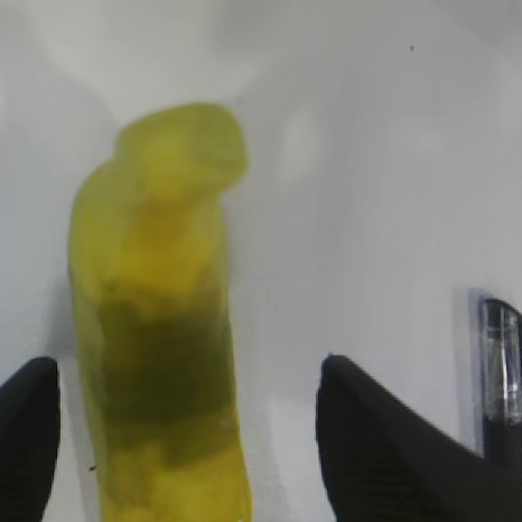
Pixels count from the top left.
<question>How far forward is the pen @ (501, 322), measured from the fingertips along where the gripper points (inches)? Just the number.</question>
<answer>2.1</answer>
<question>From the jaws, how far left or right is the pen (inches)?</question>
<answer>right by 3.9</answer>
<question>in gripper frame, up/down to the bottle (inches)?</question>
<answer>down by 0.3</answer>
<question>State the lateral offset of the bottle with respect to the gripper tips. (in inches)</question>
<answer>left by 0.4</answer>
